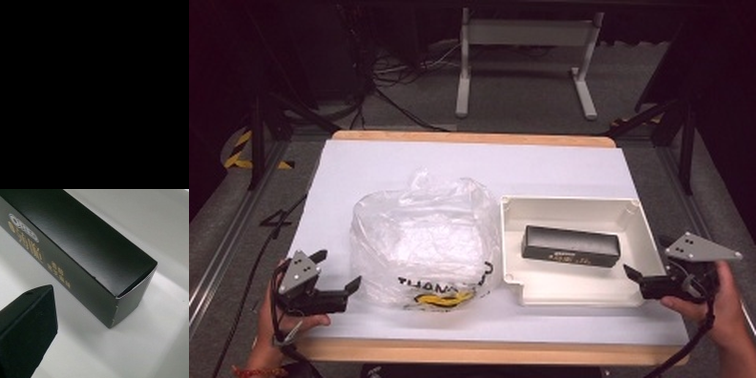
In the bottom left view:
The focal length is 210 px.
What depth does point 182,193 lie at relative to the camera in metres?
0.180

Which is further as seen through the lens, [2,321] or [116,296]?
[116,296]

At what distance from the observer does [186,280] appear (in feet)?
0.722

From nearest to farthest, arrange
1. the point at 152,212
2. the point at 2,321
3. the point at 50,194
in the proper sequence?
the point at 2,321
the point at 50,194
the point at 152,212

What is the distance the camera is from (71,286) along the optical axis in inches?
7.43

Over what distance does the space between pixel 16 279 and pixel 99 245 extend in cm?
9.2

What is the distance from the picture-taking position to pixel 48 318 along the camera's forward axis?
0.088 meters

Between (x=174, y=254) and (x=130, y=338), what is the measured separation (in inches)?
4.31

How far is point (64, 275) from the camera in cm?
18.5

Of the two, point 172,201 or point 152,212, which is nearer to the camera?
point 172,201

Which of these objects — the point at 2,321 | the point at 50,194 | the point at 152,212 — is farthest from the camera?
the point at 152,212

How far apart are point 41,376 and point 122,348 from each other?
0.214 feet

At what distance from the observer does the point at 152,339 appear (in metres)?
0.182

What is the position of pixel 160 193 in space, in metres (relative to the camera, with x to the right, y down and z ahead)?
(0.066, -0.090, 0.196)

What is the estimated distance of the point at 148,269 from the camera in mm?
151

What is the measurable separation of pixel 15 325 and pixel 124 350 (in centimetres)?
12.6

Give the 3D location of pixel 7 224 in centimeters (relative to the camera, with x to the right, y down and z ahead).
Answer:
(-8.2, -5.7, 21.8)

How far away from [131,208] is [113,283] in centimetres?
12.5

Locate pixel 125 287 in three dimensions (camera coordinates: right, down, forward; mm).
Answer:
(22, 3, 142)

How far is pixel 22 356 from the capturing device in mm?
73

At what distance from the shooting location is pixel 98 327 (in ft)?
0.609

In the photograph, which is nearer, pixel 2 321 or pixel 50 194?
pixel 2 321

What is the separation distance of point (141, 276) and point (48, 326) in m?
0.082
